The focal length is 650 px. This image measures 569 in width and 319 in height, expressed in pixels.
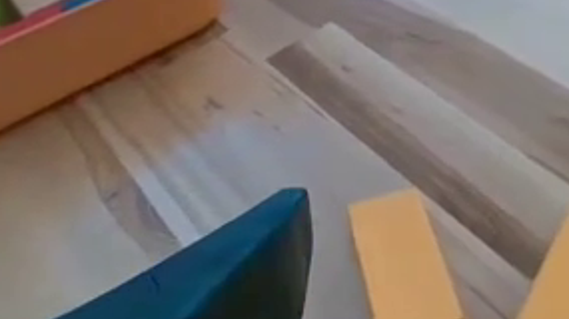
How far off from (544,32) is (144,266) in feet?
0.71

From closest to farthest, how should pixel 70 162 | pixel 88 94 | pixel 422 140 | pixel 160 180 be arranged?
pixel 422 140 → pixel 160 180 → pixel 70 162 → pixel 88 94

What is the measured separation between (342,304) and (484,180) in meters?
0.08

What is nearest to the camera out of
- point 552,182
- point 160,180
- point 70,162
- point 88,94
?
point 552,182

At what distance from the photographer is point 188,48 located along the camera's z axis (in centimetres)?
38.4

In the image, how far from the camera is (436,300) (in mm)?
218

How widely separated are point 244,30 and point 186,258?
1.020ft

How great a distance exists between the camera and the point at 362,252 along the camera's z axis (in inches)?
9.45

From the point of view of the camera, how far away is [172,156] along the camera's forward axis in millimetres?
325

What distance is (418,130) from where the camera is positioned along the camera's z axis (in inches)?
11.56

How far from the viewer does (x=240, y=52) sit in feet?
1.21

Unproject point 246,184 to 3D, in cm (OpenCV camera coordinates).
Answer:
(-1.5, 1.0, 30.0)

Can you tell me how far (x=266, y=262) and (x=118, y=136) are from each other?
0.888 feet

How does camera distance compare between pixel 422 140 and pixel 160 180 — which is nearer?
pixel 422 140

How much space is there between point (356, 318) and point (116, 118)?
178mm

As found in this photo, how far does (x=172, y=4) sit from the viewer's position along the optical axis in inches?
14.25

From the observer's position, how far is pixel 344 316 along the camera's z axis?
0.24 metres

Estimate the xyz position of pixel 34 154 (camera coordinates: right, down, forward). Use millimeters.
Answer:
(-119, -4, 354)

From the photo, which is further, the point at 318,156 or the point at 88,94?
the point at 88,94

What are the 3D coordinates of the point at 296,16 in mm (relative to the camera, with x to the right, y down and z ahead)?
(8, -83, 380)

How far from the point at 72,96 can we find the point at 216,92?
8.2cm

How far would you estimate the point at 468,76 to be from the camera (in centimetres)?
30.8
